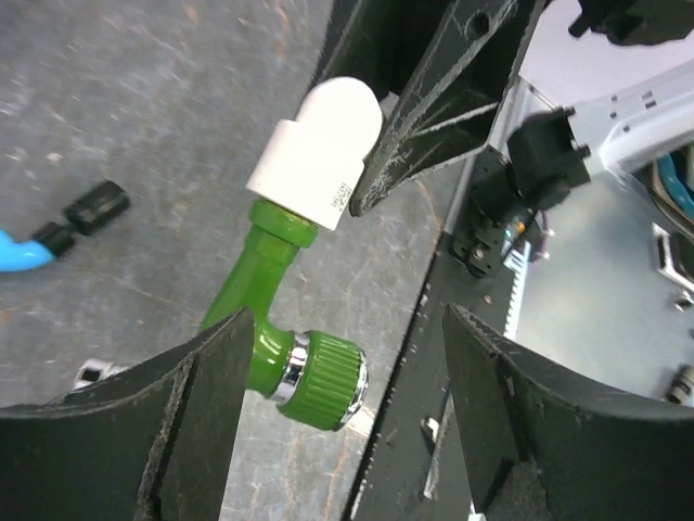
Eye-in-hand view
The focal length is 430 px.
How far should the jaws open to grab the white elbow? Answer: 34 millimeters
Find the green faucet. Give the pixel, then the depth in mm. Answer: column 266, row 277, 157 millimeters
